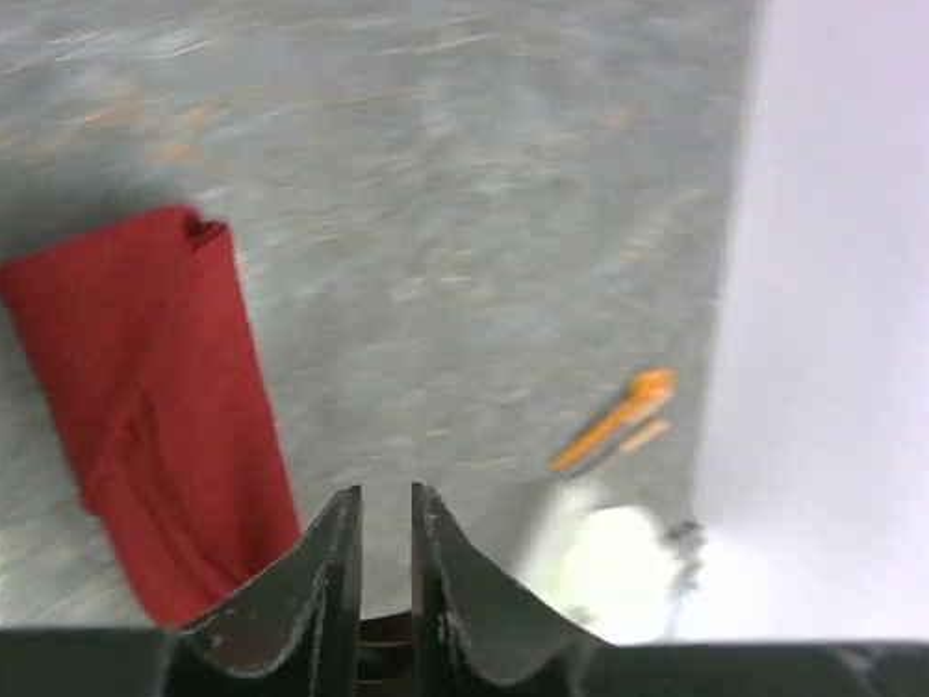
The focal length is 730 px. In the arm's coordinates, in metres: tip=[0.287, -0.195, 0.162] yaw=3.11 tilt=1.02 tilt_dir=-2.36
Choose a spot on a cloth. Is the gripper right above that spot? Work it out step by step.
Cloth: pixel (128, 314)
Where the gripper would land: (68, 411)
Error right in the image ≈ 0.021 m
Error up in the image ≈ 0.032 m
Image right, in the arm's axes = (cos(yaw), sin(yaw)) = (cos(3.11), sin(3.11)) = (-1.000, 0.032)
Image up, in the arm's axes = (-sin(yaw), cos(yaw)) = (-0.032, -1.000)
Move = error right · image right + error up · image up = 0.021 · (-1.000, 0.032) + 0.032 · (-0.032, -1.000) = (-0.022, -0.031) m
Goal = tip + move = (0.287, -0.195) + (-0.022, -0.031) = (0.265, -0.226) m
Distance to move = √((-0.022)² + (-0.031)²) = 0.038 m
Lined up (within 0.02 m)? 0.038 ≥ 0.02, so no
